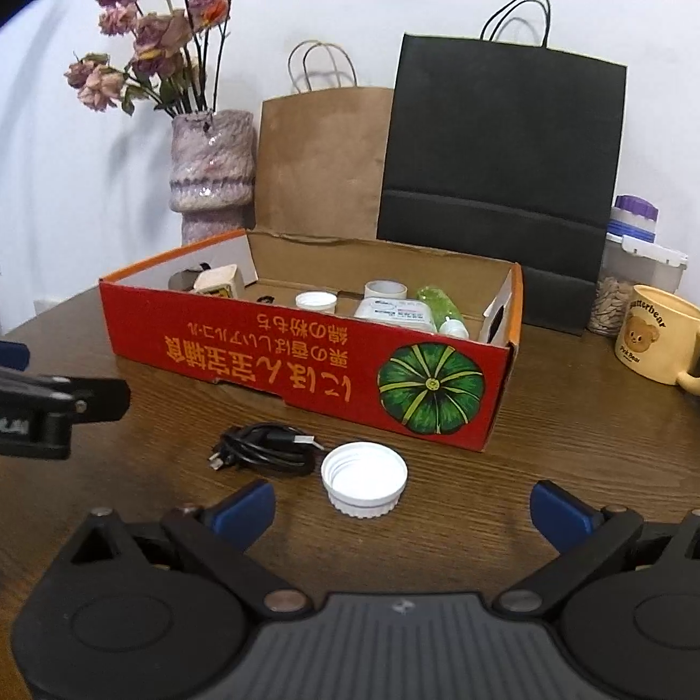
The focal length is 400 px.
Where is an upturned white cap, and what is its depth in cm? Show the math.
Position in the image: (364, 478)
Edges: (321, 480), (407, 480)
Span in the image = 407 - 321 = 86 px
Actual span ≈ 4.1 cm
Distance from the camera = focal length × actual span / span in the image = 400 × 4.1 / 86 = 19.1 cm
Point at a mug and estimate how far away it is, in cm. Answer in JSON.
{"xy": [668, 342], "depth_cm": 33.2}
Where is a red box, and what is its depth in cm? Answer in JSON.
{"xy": [307, 366], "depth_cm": 23.7}
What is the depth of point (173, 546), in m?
0.073
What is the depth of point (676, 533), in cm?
7.0
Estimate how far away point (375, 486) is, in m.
0.186
